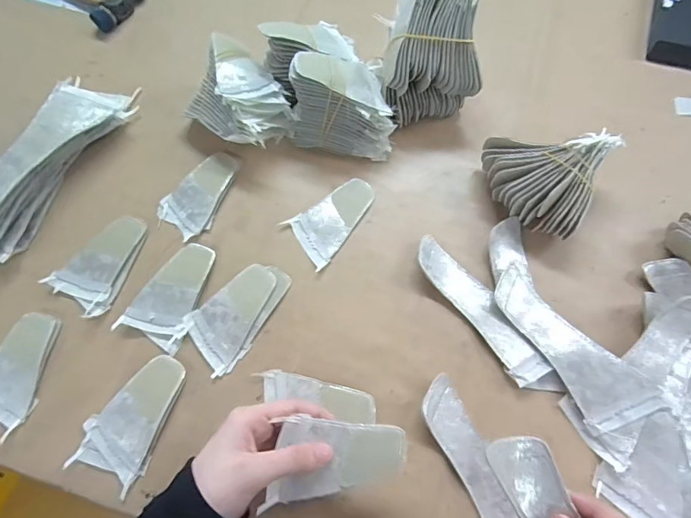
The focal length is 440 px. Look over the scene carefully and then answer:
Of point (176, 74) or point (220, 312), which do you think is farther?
point (176, 74)

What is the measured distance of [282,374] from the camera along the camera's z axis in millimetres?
396

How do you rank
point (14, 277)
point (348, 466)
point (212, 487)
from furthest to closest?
point (14, 277), point (348, 466), point (212, 487)

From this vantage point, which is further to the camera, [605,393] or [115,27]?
[115,27]

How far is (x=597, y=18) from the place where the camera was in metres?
0.52

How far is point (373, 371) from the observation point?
1.286 feet

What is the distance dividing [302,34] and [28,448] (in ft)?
1.48

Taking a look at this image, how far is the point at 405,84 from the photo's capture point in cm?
42.6

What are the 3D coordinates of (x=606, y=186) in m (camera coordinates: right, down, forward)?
(0.270, -0.075, 0.449)

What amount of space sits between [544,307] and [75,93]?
0.51m

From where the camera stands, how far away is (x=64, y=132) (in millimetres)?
455

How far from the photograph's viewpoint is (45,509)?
3.329ft

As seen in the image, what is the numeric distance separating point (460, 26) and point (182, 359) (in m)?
0.40

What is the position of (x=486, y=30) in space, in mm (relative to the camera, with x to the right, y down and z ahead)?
(164, -264, 507)

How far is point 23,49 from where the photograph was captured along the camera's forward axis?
0.55 metres

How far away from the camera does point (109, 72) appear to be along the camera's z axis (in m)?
0.53

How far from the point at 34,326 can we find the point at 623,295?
0.54m

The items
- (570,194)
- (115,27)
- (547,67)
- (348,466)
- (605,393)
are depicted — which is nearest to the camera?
(348,466)

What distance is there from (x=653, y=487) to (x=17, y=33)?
0.81 metres

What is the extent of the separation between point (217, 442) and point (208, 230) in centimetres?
21.6

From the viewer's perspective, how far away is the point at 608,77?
0.49 meters

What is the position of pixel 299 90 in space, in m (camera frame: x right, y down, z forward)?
(-0.043, -0.160, 0.422)

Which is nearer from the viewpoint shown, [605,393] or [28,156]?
[605,393]
